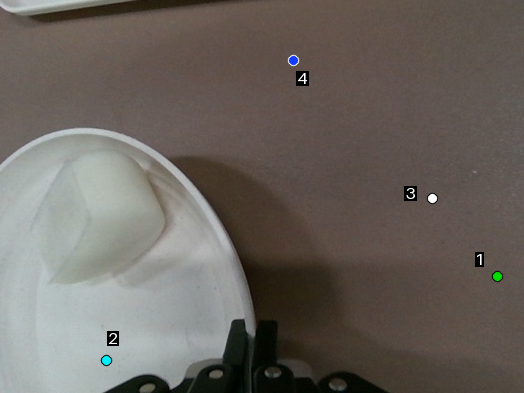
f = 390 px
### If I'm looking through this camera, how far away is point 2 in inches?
Approx. 8.8 inches.

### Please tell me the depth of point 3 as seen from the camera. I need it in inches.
Approx. 6.5 inches.

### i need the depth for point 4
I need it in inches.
Approx. 7.8 inches.

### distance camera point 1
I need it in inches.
Approx. 6.0 inches.

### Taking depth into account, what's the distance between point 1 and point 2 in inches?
Approx. 8.0 inches.

